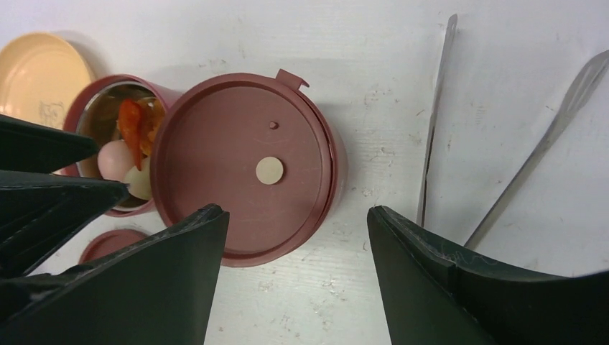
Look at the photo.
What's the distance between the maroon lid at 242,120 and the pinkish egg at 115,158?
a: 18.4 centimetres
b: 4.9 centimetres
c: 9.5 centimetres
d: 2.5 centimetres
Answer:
a: 18.4 centimetres
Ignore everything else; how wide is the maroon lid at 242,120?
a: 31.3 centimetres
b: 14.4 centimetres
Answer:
b: 14.4 centimetres
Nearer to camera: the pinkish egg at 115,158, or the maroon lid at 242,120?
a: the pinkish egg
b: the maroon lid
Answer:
b: the maroon lid
